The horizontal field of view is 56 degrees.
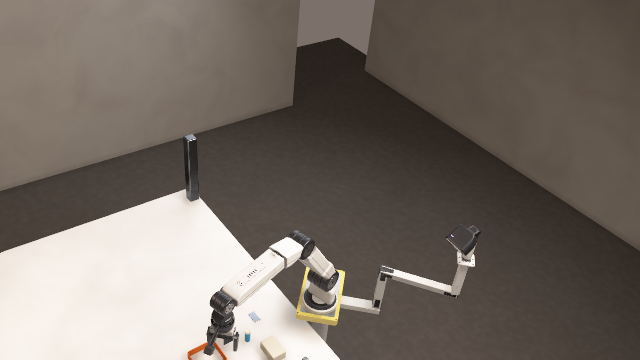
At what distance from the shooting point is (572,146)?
444.9cm

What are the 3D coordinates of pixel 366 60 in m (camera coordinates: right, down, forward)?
(0.469, -1.205, 6.050)

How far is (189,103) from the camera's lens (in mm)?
4734

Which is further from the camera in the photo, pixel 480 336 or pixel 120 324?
pixel 480 336

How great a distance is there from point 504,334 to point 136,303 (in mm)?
2215

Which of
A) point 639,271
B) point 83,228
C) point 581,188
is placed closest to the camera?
point 83,228

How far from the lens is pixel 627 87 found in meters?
3.978

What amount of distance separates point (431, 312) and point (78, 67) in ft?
9.192

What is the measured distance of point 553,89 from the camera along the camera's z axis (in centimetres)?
443.0

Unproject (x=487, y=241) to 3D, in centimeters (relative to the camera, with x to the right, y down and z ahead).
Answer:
(117.5, 43.1, 420.7)

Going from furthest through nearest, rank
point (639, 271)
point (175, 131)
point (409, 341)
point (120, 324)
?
point (175, 131) → point (639, 271) → point (409, 341) → point (120, 324)

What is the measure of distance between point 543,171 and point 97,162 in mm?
3444

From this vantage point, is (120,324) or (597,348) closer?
(120,324)

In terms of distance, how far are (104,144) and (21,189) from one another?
25.40 inches

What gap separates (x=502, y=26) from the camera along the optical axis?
15.155 ft

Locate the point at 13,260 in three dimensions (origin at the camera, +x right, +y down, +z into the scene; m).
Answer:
(-1.276, 0.335, 2.498)

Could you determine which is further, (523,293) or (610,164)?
(610,164)

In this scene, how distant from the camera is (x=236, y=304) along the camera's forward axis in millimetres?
1723

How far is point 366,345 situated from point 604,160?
2.242 metres

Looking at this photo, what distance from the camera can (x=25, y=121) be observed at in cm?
400.1

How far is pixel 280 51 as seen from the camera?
5011mm

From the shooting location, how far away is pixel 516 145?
15.953ft

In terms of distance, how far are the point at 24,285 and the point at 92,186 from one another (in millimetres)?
1980
